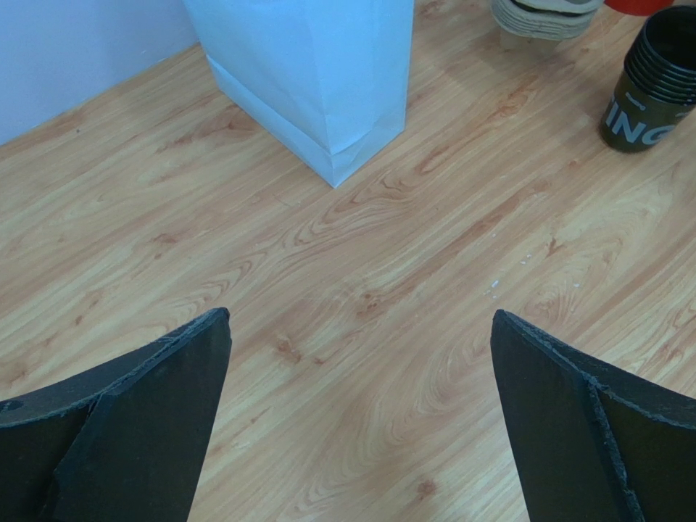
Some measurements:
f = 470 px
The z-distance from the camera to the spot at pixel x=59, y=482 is 7 cm.
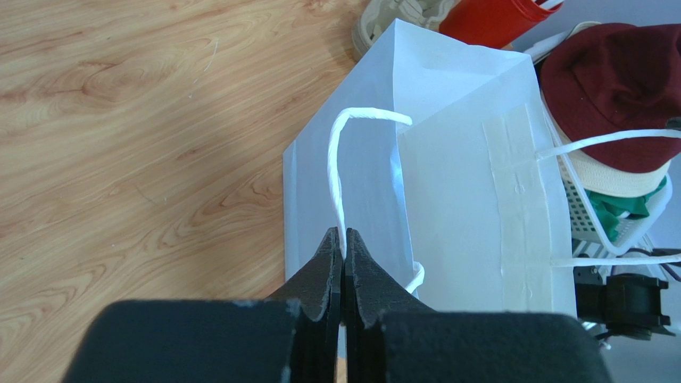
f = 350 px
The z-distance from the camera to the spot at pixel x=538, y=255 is 24 cm.
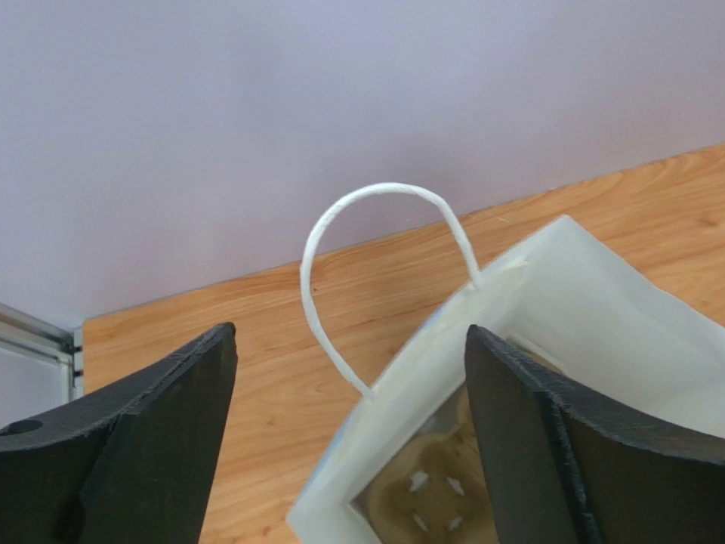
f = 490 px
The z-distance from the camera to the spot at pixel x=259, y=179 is 41 cm.
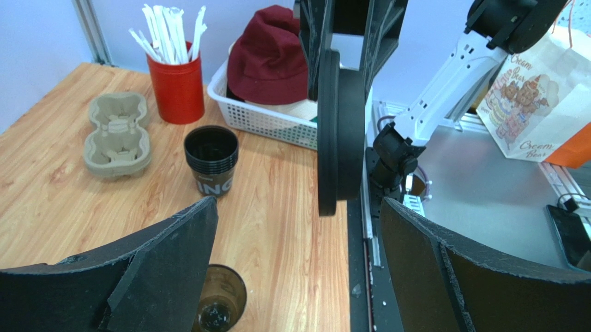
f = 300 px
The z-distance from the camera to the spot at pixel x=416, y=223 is 11 cm.
